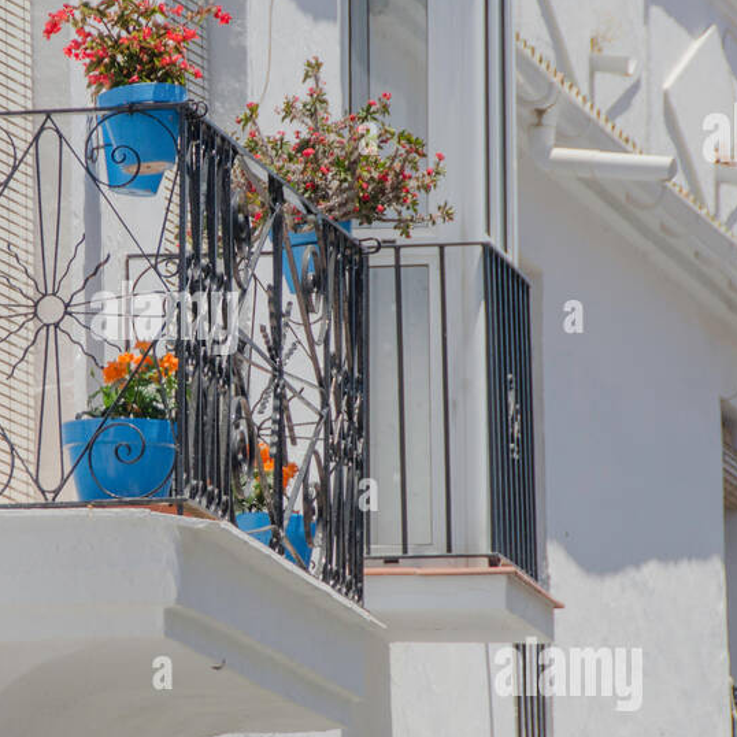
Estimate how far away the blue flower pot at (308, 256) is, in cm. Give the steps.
Opposite edges: (304, 229), (304, 290)
Physical size ≈ 20.6 cm
Apparent size = 290 - 229 = 61 px
Focal length ≈ 3420 px
Distance from the camera = focal length · physical size / apparent size = 3420 · 20.6 / 61 = 1155.0 cm
